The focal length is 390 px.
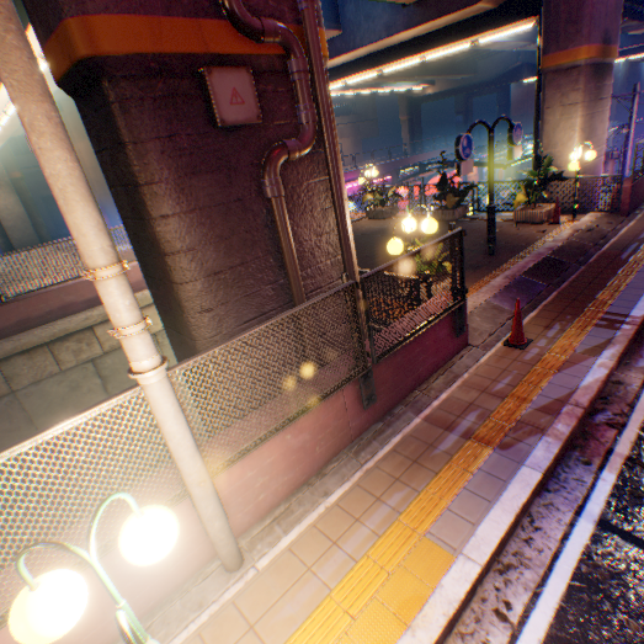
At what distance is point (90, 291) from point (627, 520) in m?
13.8

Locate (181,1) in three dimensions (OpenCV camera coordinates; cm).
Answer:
(-145, -334, 427)

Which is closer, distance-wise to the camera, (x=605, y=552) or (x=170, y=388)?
(x=170, y=388)

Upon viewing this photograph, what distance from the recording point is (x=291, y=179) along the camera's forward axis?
5619 mm

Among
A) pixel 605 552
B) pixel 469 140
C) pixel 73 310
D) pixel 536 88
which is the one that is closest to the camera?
pixel 605 552

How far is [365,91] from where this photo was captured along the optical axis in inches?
1614

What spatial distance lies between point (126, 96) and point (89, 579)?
450 centimetres

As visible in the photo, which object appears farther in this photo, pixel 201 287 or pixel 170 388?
pixel 201 287

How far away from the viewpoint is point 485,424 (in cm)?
511

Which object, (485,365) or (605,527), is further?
(485,365)

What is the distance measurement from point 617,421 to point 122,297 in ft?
19.3

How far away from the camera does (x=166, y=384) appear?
3149 mm

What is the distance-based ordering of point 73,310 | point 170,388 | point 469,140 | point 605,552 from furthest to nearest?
point 73,310 > point 469,140 > point 605,552 > point 170,388

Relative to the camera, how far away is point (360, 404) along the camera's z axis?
17.1ft

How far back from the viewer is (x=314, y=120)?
17.3 feet

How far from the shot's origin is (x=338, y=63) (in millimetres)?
18881

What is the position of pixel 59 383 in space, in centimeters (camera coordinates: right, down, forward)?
(-783, 186, 1244)

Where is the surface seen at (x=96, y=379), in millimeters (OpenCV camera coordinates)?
(-7120, 1852, 13092)

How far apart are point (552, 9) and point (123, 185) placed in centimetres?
1415

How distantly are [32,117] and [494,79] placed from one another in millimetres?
52154

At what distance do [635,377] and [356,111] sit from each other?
64.0m

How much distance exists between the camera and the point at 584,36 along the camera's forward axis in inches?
451

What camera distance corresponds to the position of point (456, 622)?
10.8ft
